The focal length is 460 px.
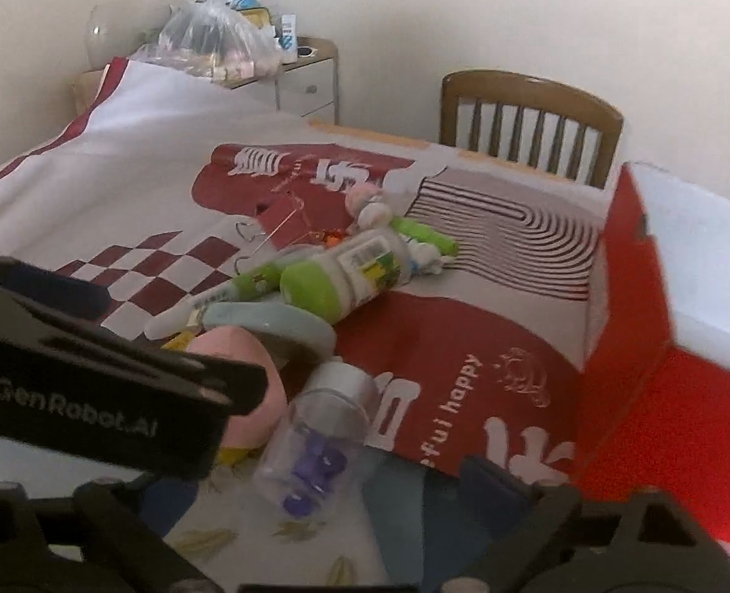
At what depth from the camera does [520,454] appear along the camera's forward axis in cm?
22.5

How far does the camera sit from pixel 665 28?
795 mm

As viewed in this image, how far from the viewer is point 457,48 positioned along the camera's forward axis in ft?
3.497

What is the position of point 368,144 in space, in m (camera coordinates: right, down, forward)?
(0.007, -0.202, 0.589)

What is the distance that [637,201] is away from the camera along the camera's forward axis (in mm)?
240

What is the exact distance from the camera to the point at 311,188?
464 millimetres

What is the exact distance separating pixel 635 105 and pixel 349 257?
3.479 feet

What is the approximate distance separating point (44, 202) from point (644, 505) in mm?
635

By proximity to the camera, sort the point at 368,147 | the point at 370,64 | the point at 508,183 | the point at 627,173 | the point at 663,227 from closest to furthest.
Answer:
the point at 627,173
the point at 663,227
the point at 508,183
the point at 368,147
the point at 370,64

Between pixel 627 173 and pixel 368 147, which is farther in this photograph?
pixel 368 147

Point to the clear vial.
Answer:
(318,441)

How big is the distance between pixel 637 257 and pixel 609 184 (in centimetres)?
105.3

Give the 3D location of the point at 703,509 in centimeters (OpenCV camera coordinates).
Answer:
(17.4, 9.9, 16.7)

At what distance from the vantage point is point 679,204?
0.288 m

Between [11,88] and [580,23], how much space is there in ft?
4.143

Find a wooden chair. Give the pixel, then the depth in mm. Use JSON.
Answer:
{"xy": [526, 112], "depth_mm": 1081}

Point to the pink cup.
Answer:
(262, 422)

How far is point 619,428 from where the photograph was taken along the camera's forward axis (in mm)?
170

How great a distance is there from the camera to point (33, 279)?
165mm

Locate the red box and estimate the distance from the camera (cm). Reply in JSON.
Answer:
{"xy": [676, 374], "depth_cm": 14.3}

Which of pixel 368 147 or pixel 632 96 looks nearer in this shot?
pixel 368 147
